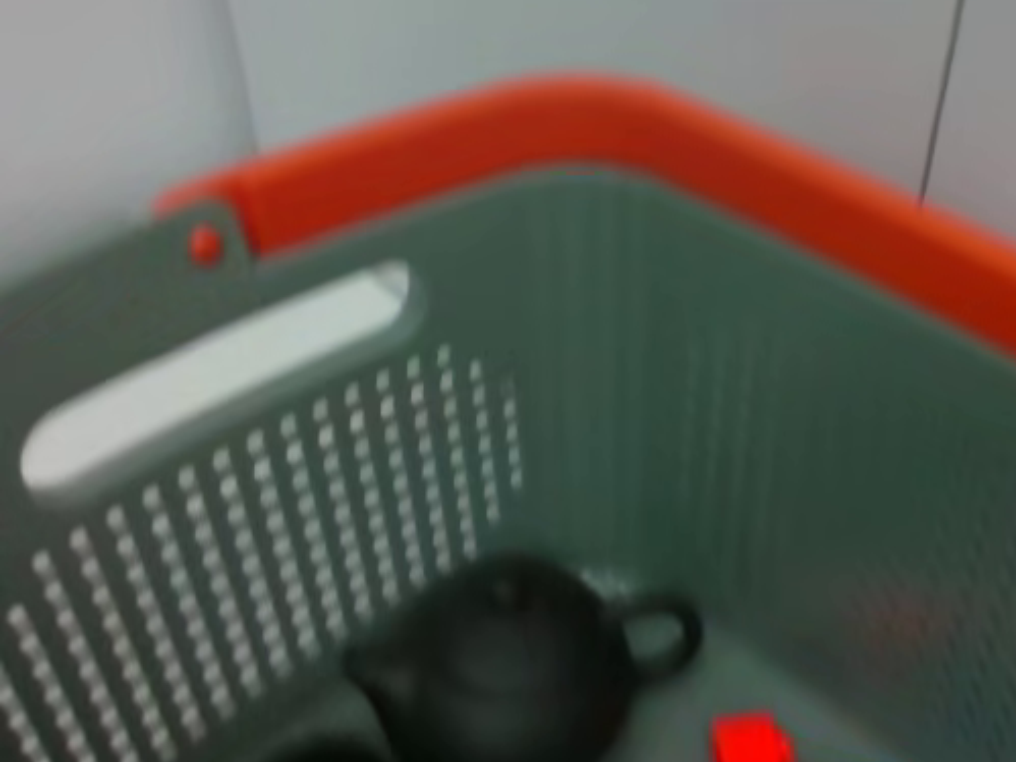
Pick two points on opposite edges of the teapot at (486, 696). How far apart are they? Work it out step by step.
Physical size: about 7.9 cm
Edges: (399, 761), (609, 607)
Apparent size = sqrt((609 - 399)^2 + (761 - 607)^2) = 260 px
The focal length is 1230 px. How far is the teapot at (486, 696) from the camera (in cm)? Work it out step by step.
Distance = focal length * physical size / apparent size = 1230 * 7.9 / 260 = 37.4 cm
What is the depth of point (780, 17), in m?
0.363
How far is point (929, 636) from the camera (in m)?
0.364
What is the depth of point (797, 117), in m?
0.375
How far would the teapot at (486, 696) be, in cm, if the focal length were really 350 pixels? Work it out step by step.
Distance = focal length * physical size / apparent size = 350 * 7.9 / 260 = 10.6 cm
